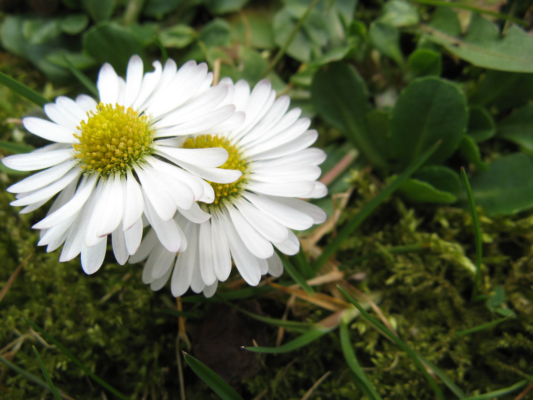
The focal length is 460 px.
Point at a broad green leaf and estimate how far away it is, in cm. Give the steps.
Position in the image: (345, 106)
Edges: (325, 66), (378, 166)
Apparent size = √((378 − 325)² + (166 − 66)²) = 113 px
Physical size ≈ 1.7 cm
Depth = focal length × physical size / apparent size = 460 × 1.7 / 113 = 6.9 cm
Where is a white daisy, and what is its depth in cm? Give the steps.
Position in the image: (247, 199)
Edges: (180, 295), (299, 109)
Apparent size = √((299 − 180)² + (295 − 109)²) = 221 px
Physical size ≈ 2.5 cm
Depth = focal length × physical size / apparent size = 460 × 2.5 / 221 = 5.2 cm
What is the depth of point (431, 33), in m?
0.075
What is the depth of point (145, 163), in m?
0.052
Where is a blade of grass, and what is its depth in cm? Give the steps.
Position in the image: (476, 232)
Edges: (462, 167), (475, 298)
Apparent size = √((475 − 462)² + (298 − 167)²) = 132 px
Physical size ≈ 1.6 cm
Depth = focal length × physical size / apparent size = 460 × 1.6 / 132 = 5.6 cm
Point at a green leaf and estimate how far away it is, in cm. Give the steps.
Position in the image: (370, 209)
Edges: (313, 265), (438, 142)
Apparent size = √((438 − 313)² + (265 − 142)²) = 175 px
Physical size ≈ 2.3 cm
Depth = focal length × physical size / apparent size = 460 × 2.3 / 175 = 6.0 cm
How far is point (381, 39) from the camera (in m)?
0.072
